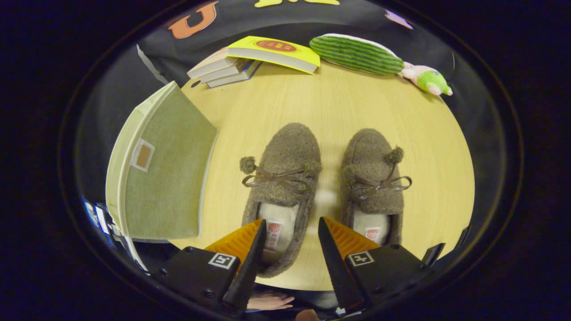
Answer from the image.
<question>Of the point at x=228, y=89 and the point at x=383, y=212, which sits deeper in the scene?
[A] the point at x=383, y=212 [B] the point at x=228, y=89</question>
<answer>[B] the point at x=228, y=89</answer>
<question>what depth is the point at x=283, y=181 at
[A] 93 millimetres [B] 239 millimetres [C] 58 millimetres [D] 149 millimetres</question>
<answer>[D] 149 millimetres</answer>
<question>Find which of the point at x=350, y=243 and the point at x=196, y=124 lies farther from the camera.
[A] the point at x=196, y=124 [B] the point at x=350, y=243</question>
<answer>[A] the point at x=196, y=124</answer>
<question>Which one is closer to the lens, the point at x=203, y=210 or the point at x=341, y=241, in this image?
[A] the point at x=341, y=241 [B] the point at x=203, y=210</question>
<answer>[A] the point at x=341, y=241</answer>
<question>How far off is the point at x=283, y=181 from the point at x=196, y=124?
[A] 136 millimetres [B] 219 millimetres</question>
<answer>[B] 219 millimetres</answer>
